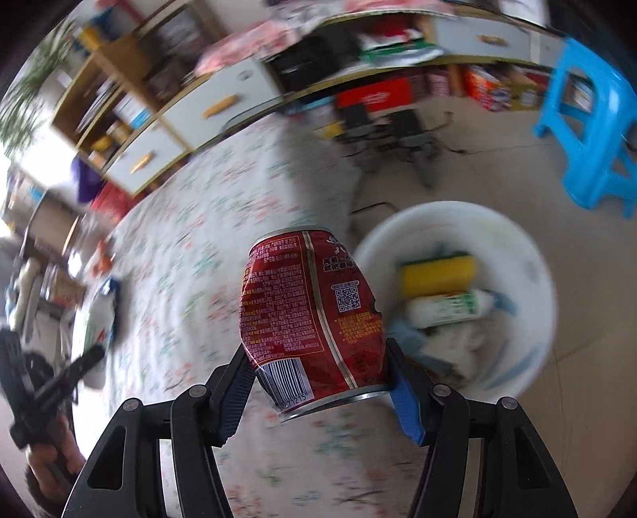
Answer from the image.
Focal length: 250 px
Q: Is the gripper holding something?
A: Yes, a red can.
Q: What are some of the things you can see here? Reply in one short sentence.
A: I can see a can, a white bin with rubbish in it, a plastic stool, a flowered tablecloth, drawers and a plant.
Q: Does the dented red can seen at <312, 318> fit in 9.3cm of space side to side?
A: yes
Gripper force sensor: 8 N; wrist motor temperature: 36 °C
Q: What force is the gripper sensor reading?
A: It reads 8 N.
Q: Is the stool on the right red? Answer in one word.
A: No
